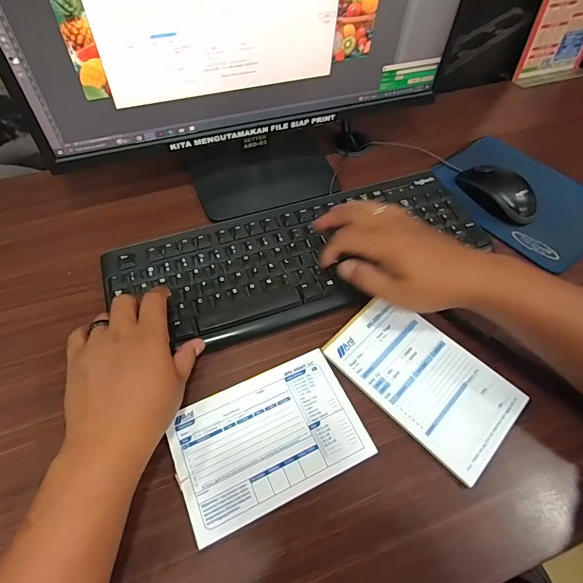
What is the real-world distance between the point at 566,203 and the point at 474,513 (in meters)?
0.401

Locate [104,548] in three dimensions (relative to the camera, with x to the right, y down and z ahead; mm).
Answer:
(-120, 164, 259)

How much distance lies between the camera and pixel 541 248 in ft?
1.616

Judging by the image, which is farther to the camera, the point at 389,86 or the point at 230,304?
the point at 389,86

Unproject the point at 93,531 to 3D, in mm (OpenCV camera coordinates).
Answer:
(-125, 150, 253)

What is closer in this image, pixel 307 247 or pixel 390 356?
pixel 390 356

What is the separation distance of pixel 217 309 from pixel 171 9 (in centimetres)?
29.1

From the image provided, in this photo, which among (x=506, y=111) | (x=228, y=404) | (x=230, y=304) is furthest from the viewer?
(x=506, y=111)

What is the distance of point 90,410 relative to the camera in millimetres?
279

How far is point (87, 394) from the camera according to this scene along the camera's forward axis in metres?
0.286

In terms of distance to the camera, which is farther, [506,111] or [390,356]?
[506,111]

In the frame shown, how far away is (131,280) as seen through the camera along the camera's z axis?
421 millimetres

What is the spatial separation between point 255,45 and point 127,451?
404mm

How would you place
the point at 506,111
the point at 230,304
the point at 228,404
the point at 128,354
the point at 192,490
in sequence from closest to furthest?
the point at 128,354
the point at 192,490
the point at 228,404
the point at 230,304
the point at 506,111

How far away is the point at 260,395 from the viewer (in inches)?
14.95

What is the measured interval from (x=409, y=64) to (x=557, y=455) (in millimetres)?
455

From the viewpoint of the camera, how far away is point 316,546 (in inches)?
12.56

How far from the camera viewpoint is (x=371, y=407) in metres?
0.380

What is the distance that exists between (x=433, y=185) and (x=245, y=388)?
0.362 metres

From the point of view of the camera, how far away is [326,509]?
1.090 ft

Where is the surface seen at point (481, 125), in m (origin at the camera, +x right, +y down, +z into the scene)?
(0.346, -0.308, 0.720)

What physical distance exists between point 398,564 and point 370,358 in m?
0.164

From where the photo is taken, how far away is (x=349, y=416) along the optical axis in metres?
0.373
